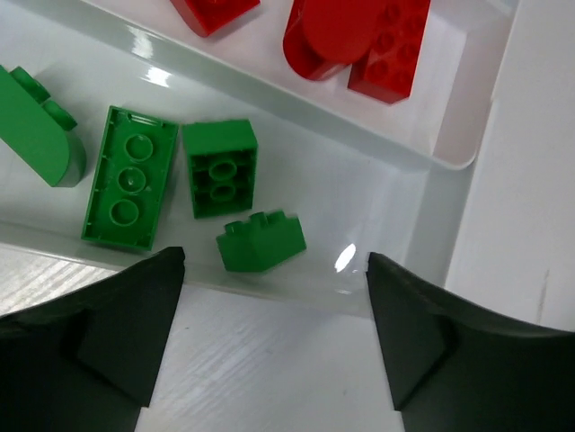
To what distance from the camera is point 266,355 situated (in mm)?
211

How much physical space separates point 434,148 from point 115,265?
202 millimetres

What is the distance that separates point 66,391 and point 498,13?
272 mm

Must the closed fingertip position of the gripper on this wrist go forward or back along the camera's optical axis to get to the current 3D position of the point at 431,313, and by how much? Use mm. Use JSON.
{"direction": "back", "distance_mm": 66}

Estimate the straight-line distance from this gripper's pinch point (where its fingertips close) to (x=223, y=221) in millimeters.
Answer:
57

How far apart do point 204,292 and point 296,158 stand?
0.303ft

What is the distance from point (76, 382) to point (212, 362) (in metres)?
0.133

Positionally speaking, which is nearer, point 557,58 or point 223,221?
point 223,221

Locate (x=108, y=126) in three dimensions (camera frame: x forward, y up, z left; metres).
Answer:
(0.161, 0.042, 0.082)

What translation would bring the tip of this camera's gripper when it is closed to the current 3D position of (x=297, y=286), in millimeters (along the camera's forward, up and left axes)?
(64, -24, -12)

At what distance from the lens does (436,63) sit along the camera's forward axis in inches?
9.02

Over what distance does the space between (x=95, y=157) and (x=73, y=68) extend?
0.137ft

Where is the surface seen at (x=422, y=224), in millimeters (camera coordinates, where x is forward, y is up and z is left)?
(226, -3, -87)

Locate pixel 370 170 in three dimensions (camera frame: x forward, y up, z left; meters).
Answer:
(0.221, 0.030, -0.052)

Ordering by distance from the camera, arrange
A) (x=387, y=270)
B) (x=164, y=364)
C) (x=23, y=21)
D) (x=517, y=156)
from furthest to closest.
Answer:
(x=517, y=156)
(x=164, y=364)
(x=23, y=21)
(x=387, y=270)

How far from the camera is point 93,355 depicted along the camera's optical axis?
8.3 centimetres

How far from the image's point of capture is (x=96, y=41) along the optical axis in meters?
0.166

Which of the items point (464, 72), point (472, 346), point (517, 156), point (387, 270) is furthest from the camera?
point (517, 156)

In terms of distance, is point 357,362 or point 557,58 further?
point 557,58

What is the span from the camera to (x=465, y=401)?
0.225 feet

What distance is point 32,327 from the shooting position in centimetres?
6.7

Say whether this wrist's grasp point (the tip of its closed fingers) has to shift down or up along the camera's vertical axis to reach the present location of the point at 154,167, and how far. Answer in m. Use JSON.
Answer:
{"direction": "up", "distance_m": 0.042}

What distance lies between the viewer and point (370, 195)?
0.223 meters

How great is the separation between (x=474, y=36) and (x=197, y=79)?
0.180 meters

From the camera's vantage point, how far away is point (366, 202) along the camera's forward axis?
0.222 metres

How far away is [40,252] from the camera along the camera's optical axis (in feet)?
0.443

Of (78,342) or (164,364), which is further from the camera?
(164,364)
